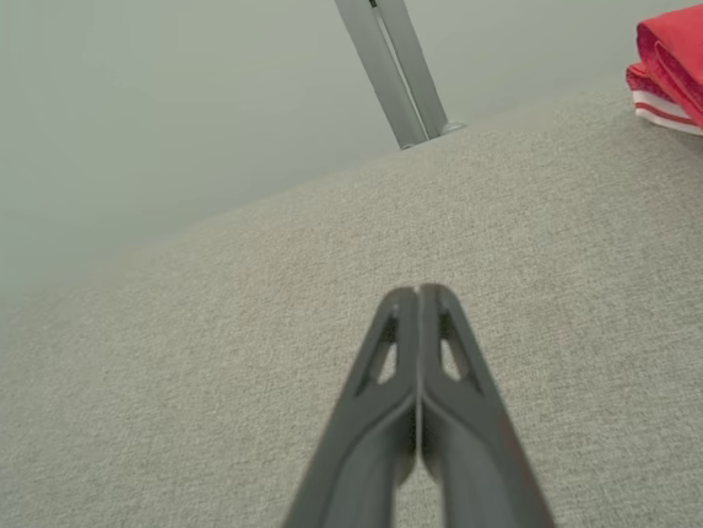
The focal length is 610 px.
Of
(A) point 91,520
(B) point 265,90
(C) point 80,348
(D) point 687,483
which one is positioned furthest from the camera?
(B) point 265,90

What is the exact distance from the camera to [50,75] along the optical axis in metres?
0.713

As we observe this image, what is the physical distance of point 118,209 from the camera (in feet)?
2.704

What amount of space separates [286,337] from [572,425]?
15.5 centimetres

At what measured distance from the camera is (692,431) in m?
0.186

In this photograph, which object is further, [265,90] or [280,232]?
[265,90]

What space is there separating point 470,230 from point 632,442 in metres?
0.147

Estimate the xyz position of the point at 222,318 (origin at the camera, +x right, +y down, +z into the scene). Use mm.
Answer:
(-73, 32, 354)

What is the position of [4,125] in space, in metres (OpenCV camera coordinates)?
(-0.422, -0.168, 0.758)

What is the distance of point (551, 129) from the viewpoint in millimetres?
363

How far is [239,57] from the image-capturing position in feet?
2.232

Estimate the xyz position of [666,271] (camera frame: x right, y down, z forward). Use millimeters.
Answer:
(128, 4, 237)

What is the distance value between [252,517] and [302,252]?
17.2 centimetres

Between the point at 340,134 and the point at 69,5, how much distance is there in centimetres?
32.3

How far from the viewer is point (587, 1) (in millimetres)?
606

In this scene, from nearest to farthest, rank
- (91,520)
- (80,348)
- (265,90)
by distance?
(91,520), (80,348), (265,90)

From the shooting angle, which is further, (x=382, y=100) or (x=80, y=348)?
(x=382, y=100)

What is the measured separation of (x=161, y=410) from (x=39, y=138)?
579 mm

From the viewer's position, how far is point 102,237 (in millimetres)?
857

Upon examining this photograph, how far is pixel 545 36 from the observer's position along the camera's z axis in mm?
637

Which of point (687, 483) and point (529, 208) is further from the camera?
point (529, 208)

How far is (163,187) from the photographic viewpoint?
2.610 feet

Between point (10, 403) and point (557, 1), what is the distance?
23.69 inches
